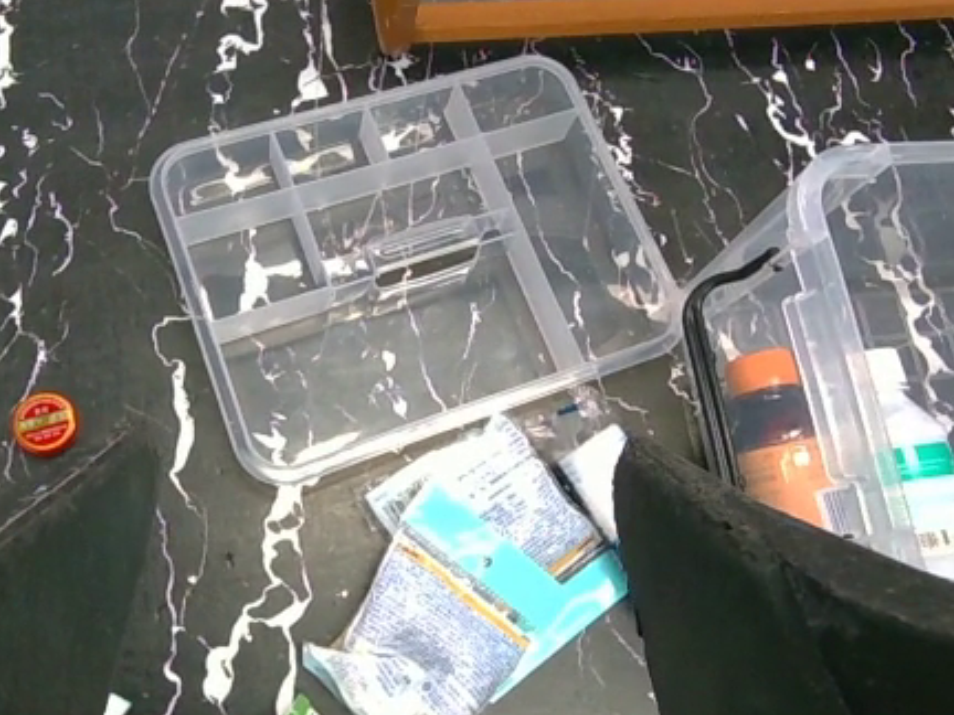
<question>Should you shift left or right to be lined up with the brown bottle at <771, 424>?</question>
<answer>Right</answer>
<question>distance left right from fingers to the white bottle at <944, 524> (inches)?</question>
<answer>Right 8.7 in</answer>
